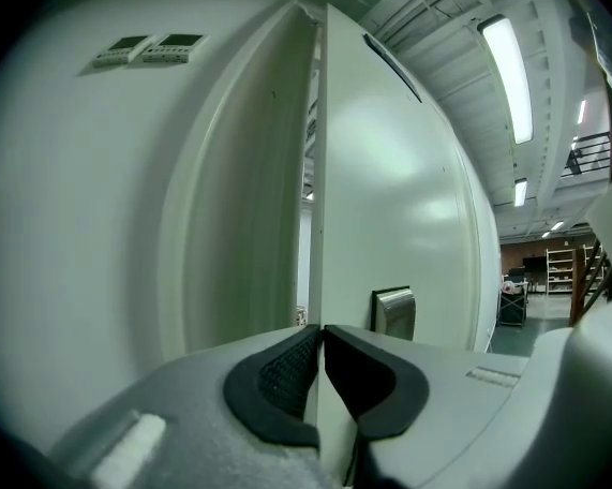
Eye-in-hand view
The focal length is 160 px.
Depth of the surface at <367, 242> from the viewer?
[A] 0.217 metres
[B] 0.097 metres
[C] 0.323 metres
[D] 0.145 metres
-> [D]
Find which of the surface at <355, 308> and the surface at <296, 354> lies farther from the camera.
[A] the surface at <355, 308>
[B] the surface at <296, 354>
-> [A]
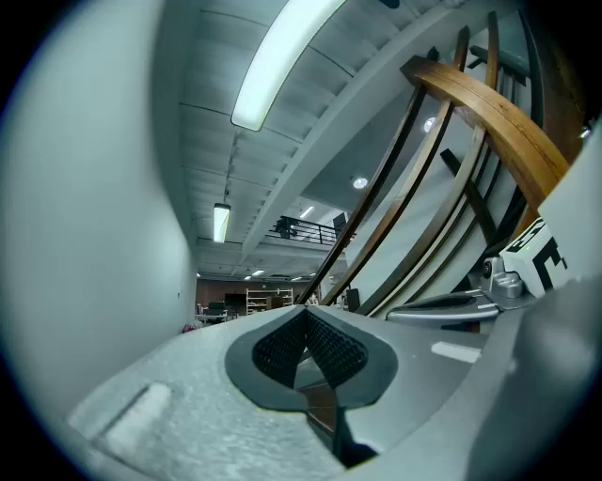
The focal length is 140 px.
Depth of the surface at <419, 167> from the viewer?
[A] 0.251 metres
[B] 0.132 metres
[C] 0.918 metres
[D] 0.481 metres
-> [D]
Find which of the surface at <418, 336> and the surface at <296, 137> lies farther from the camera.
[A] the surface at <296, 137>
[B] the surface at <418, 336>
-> [A]
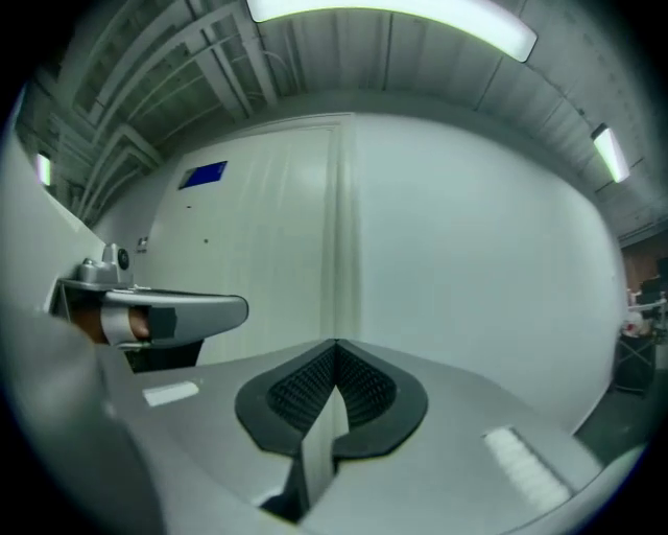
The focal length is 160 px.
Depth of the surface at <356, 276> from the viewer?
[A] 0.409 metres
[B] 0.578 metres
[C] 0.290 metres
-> [A]
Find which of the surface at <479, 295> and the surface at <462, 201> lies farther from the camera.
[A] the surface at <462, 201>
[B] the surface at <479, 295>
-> [A]
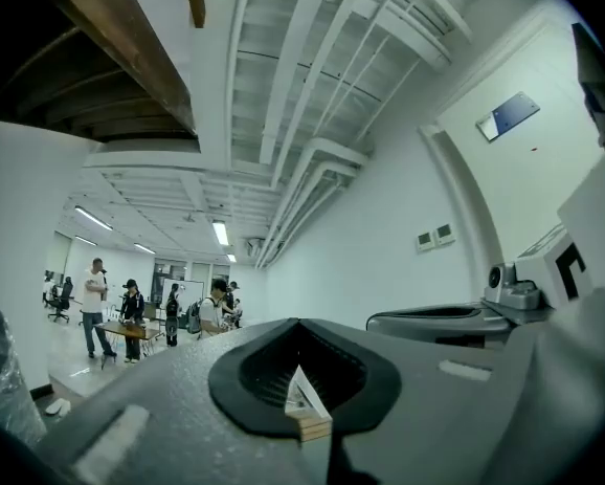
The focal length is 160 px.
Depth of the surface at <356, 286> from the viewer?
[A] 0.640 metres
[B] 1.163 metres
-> [B]
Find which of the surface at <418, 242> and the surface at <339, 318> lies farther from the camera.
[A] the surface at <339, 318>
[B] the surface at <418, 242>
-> [A]
